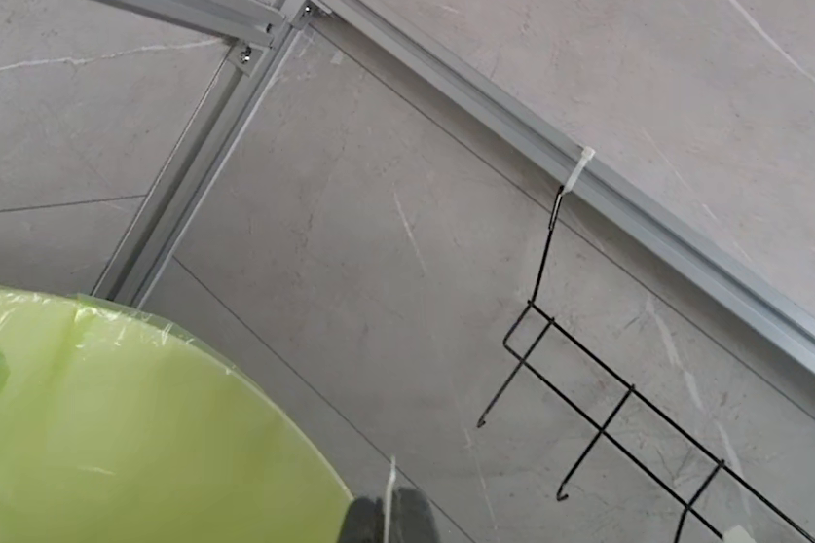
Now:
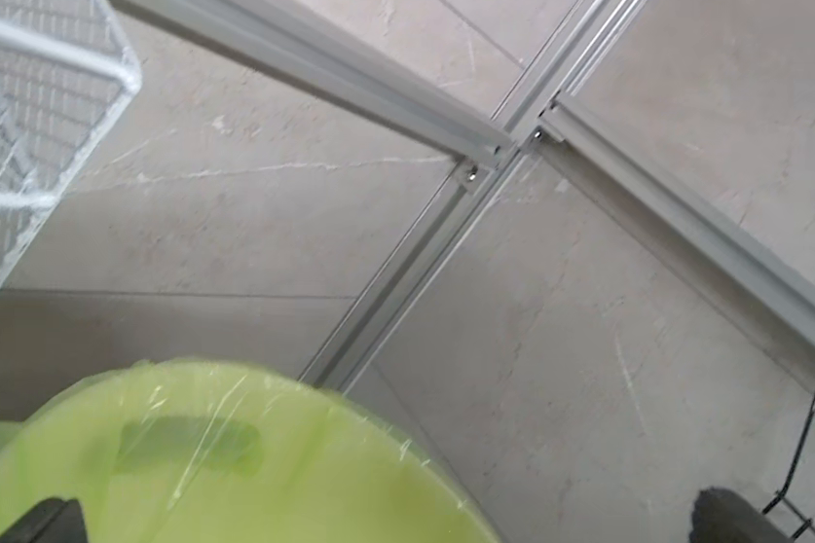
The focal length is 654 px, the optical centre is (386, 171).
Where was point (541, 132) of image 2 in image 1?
[311, 6]
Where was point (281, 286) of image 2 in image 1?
[49, 195]
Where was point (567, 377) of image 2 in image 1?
[356, 238]
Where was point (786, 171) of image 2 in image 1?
[526, 24]
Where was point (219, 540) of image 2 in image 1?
out of view
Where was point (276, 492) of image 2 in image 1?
[37, 397]
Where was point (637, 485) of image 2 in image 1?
[421, 320]
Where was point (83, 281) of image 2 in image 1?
out of view
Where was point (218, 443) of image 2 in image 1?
out of view
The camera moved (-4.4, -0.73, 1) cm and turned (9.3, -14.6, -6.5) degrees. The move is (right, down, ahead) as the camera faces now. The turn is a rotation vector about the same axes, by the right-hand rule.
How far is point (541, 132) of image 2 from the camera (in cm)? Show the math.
Match in image 1: (311, 6)
Lens distortion: small, but non-square pixels can throw off triangulation
Depth ≈ 58.5 cm
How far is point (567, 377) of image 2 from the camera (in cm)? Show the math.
Match in image 1: (356, 238)
Lens distortion: small, but non-square pixels can throw off triangulation
Depth ≈ 54.5 cm
